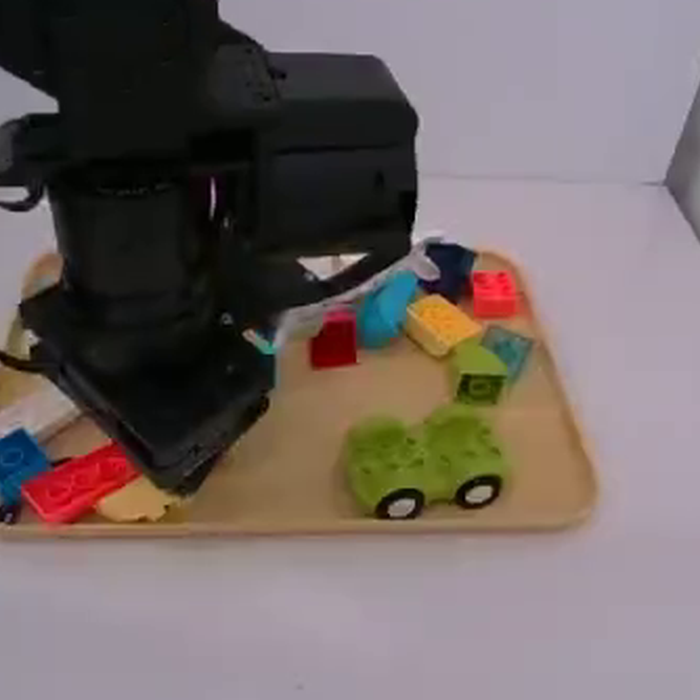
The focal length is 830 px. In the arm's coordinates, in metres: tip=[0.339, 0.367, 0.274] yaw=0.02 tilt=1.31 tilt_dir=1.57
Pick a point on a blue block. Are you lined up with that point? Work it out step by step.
Blue block: at (13, 457)
Going straight down, the gripper lands: below the picture
Offset right in the picture ≈ -0.163 m
Offset up in the picture ≈ 0.266 m
Picture right, in the arm's axes = (cos(yaw), sin(yaw)) = (cos(0.02), sin(0.02)) = (1.000, 0.020)
Picture up, in the arm's axes = (-sin(yaw), cos(yaw)) = (-0.020, 1.000)
Move = offset right × picture right + offset up × picture up = -0.163 × (1.000, 0.020) + 0.266 × (-0.020, 1.000) = (-0.168, 0.263) m
Target = tip + move = (0.339, 0.367) + (-0.168, 0.263) = (0.171, 0.630) m
Distance to move = √((-0.168)² + 0.263²) = 0.312 m
Lined up (within 0.02 m)? 0.312 ≥ 0.02, so no
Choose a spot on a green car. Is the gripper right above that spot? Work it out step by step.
Green car: at (403, 468)
Going straight down, the gripper lands: below the picture
Offset right in the picture ≈ 0.062 m
Offset up in the picture ≈ 0.270 m
Picture right, in the arm's axes = (cos(yaw), sin(yaw)) = (cos(0.02), sin(0.02)) = (1.000, 0.020)
Picture up, in the arm's axes = (-sin(yaw), cos(yaw)) = (-0.020, 1.000)
Move = offset right × picture right + offset up × picture up = 0.062 × (1.000, 0.020) + 0.270 × (-0.020, 1.000) = (0.057, 0.271) m
Target = tip + move = (0.339, 0.367) + (0.057, 0.271) = (0.396, 0.638) m
Distance to move = √(0.057² + 0.271²) = 0.277 m
Lined up (within 0.02 m)? 0.277 ≥ 0.02, so no
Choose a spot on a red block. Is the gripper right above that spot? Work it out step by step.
Red block: at (63, 493)
Going straight down, the gripper lands: below the picture
Offset right in the picture ≈ -0.132 m
Offset up in the picture ≈ 0.250 m
Picture right, in the arm's axes = (cos(yaw), sin(yaw)) = (cos(0.02), sin(0.02)) = (1.000, 0.020)
Picture up, in the arm's axes = (-sin(yaw), cos(yaw)) = (-0.020, 1.000)
Move = offset right × picture right + offset up × picture up = -0.132 × (1.000, 0.020) + 0.250 × (-0.020, 1.000) = (-0.137, 0.247) m
Target = tip + move = (0.339, 0.367) + (-0.137, 0.247) = (0.202, 0.614) m
Distance to move = √((-0.137)² + 0.247²) = 0.282 m
Lined up (within 0.02 m)? 0.282 ≥ 0.02, so no
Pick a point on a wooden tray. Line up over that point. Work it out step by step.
Wooden tray: at (277, 483)
Going straight down, the gripper lands: below the picture
Offset right in the picture ≈ -0.011 m
Offset up in the picture ≈ 0.275 m
Picture right, in the arm's axes = (cos(yaw), sin(yaw)) = (cos(0.02), sin(0.02)) = (1.000, 0.020)
Picture up, in the arm's axes = (-sin(yaw), cos(yaw)) = (-0.020, 1.000)
Move = offset right × picture right + offset up × picture up = -0.011 × (1.000, 0.020) + 0.275 × (-0.020, 1.000) = (-0.017, 0.275) m
Target = tip + move = (0.339, 0.367) + (-0.017, 0.275) = (0.322, 0.642) m
Distance to move = √((-0.017)² + 0.275²) = 0.276 m
Already lined up (within 0.02 m)? 0.276 ≥ 0.02, so no
